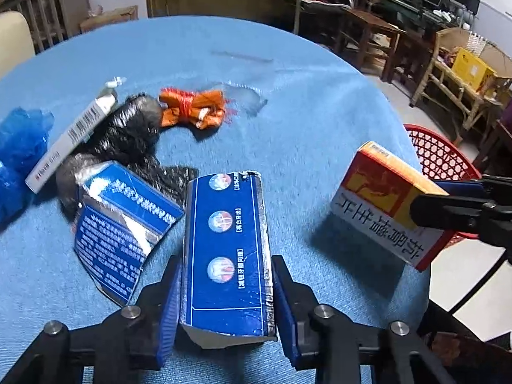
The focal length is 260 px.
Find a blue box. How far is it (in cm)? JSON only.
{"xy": [227, 300], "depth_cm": 9.5}
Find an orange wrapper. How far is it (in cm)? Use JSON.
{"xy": [203, 109], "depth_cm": 24.6}
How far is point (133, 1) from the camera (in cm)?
186.6
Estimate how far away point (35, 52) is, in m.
1.447
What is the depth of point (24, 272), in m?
0.162
